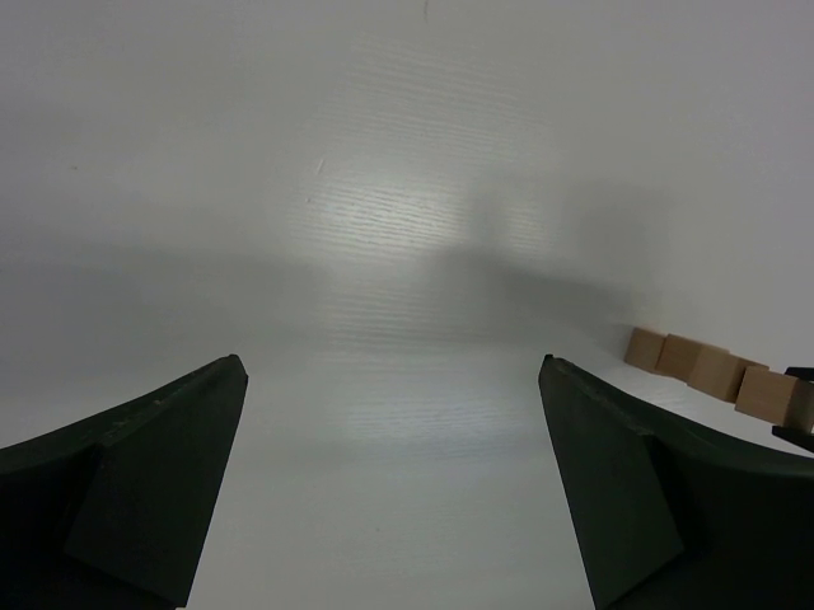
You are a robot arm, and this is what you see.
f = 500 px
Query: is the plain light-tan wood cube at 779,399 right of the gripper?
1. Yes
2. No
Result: 1
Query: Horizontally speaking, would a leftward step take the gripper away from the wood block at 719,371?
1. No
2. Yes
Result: 2
